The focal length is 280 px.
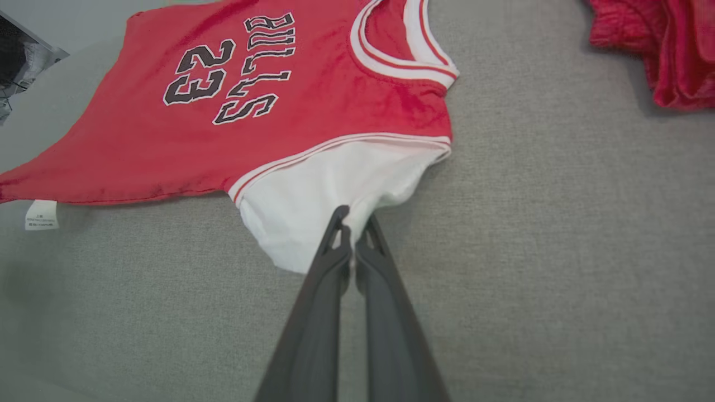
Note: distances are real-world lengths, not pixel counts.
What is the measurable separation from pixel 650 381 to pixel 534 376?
5.8cm

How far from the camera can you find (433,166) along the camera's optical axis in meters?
0.19

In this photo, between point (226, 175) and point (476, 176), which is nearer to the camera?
point (476, 176)

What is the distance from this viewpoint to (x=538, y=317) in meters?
0.15

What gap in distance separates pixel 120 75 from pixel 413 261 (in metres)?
0.43

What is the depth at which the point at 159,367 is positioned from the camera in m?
0.20

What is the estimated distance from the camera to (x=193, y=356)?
19.9 centimetres

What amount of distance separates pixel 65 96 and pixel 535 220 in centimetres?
62.7

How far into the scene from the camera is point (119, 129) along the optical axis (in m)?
0.29

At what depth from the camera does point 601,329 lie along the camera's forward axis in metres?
0.14

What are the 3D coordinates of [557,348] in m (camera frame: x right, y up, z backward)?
(0.113, -0.085, -0.148)

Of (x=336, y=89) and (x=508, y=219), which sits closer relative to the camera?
(x=508, y=219)

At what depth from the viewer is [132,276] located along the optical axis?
9.21 inches

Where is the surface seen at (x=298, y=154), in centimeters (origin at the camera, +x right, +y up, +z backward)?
(-4.4, 3.3, -20.9)

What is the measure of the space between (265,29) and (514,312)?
13.84 inches

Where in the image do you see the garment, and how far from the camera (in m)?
(279, 127), 0.238 m

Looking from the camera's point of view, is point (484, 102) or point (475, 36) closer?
point (484, 102)

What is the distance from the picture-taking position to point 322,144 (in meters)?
0.21
